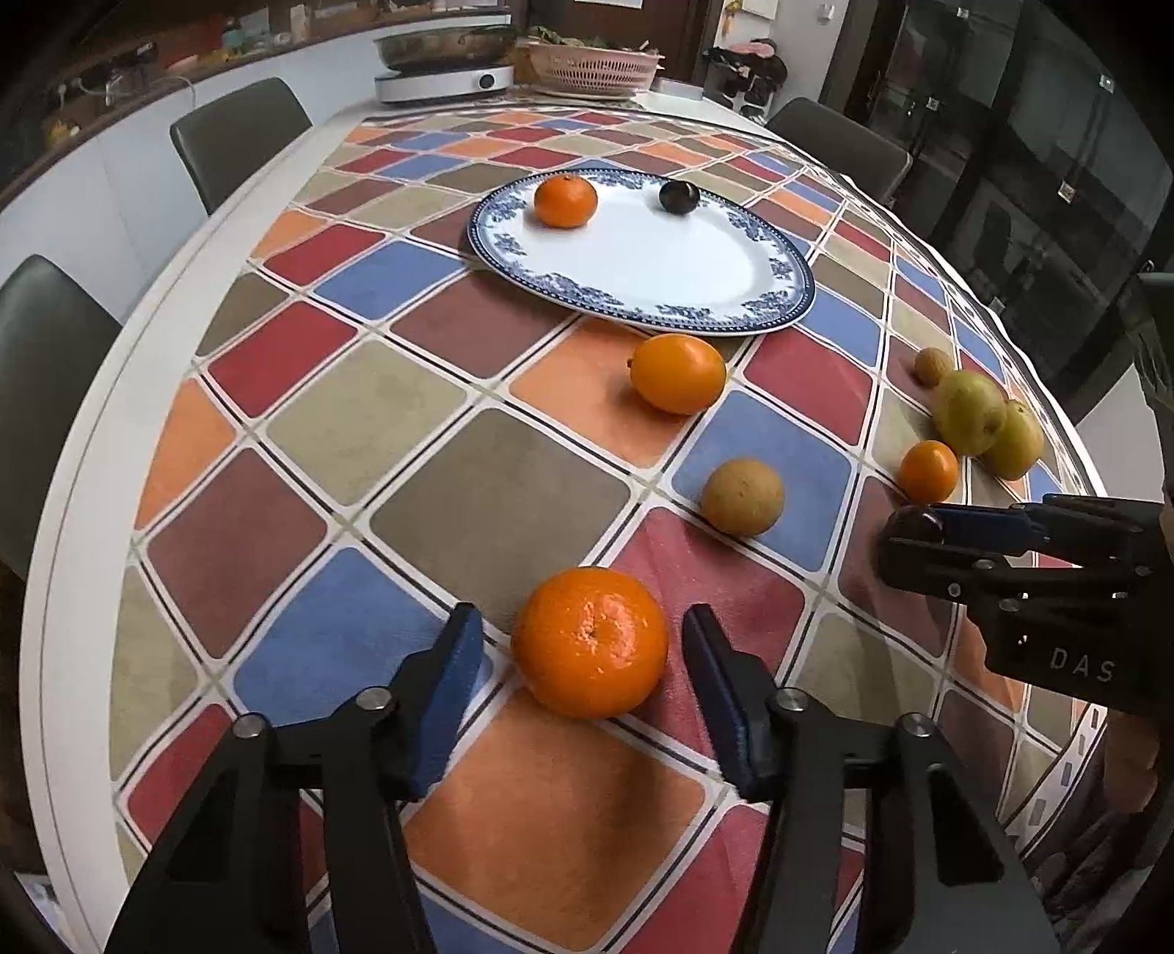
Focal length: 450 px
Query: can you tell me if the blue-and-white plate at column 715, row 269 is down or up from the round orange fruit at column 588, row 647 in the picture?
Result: Up
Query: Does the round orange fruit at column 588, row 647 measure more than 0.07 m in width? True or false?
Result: False
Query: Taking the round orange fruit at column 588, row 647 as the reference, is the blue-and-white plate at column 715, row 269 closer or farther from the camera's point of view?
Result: Farther
